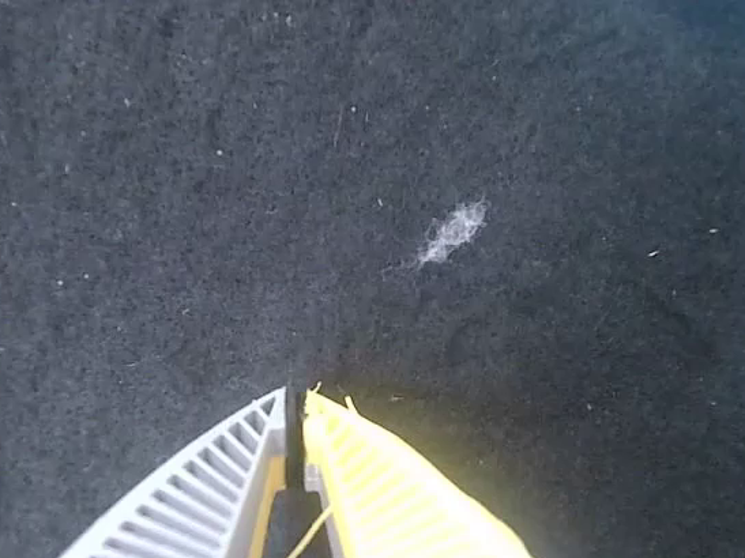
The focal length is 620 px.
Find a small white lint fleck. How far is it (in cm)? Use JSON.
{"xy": [454, 233], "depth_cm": 13.6}
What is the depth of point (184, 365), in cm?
13.6
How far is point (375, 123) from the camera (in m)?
0.137
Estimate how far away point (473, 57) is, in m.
0.137
